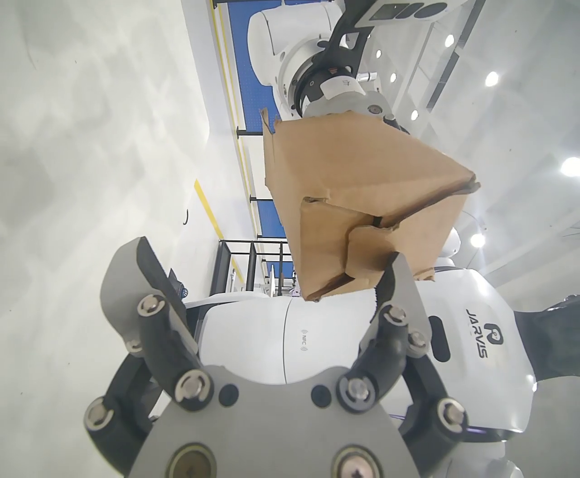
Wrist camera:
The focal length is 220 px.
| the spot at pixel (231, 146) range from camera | 295.6cm. |
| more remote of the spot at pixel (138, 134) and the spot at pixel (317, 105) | The spot at pixel (138, 134). |
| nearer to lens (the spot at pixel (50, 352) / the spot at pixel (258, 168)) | The spot at pixel (50, 352). |
